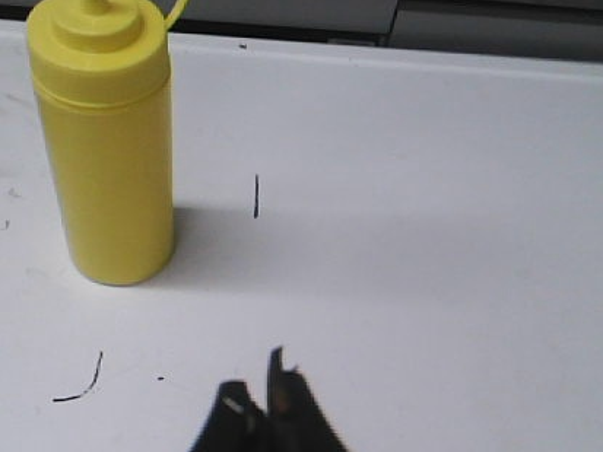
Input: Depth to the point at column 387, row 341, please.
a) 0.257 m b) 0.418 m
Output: b
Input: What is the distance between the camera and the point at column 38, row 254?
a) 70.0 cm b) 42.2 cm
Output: b
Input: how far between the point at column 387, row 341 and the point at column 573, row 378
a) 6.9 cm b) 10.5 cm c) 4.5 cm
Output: b
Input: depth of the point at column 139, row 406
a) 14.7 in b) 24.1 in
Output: a
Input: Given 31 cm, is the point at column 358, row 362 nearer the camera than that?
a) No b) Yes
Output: a
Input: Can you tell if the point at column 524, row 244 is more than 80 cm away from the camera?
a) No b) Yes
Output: a
